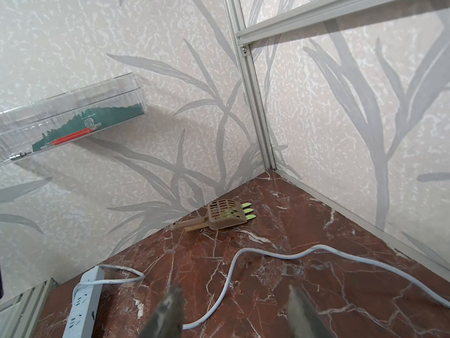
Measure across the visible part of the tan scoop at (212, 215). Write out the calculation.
Physical size ~ 20.1 cm
Edge pixels: (171, 225), (245, 208)
Size in pixels = sqrt((245 - 171)**2 + (225 - 208)**2) = 76 px
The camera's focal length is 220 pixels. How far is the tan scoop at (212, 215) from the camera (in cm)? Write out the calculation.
Distance from the camera = focal length * physical size / size in pixels = 220 * 20.1 / 76 = 58.2 cm
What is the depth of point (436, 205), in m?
0.354
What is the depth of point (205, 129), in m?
0.685
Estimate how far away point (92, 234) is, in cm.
64.1
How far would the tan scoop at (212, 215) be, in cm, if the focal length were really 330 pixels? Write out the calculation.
Distance from the camera = focal length * physical size / size in pixels = 330 * 20.1 / 76 = 87.3 cm
